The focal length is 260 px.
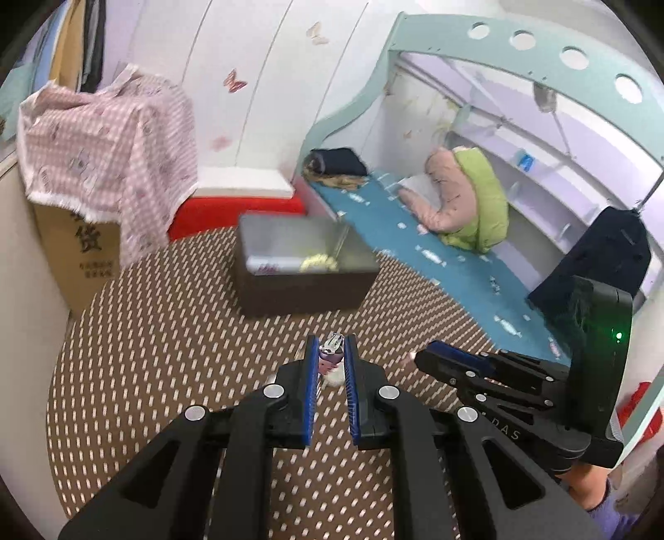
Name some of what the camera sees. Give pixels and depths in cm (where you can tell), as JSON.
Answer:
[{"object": "small pink earring", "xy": [328, 360], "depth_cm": 13.0}, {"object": "cardboard carton", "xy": [83, 258]}]

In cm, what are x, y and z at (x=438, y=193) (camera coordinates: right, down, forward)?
(63.6, -51.4, 140.5)

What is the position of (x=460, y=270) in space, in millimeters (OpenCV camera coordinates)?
(647, -42, 1193)

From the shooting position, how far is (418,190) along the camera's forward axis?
148.5 cm

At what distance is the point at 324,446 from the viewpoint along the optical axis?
0.590 ft

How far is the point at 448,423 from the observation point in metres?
0.066

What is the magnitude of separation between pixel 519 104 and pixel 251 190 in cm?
195.6

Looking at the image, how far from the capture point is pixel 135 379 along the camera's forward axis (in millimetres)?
158

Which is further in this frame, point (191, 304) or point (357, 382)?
point (191, 304)

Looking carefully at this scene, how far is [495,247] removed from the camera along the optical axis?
62.81 inches

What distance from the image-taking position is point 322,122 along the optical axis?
133.3 centimetres

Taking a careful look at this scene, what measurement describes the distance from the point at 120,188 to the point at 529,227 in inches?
81.47

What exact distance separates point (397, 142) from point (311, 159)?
74.2cm

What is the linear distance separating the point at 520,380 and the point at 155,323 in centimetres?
32.7

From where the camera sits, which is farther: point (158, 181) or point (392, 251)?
point (392, 251)

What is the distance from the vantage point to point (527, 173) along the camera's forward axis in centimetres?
122.7

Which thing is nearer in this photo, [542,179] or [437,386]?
[437,386]

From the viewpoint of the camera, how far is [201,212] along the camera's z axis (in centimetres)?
105.4
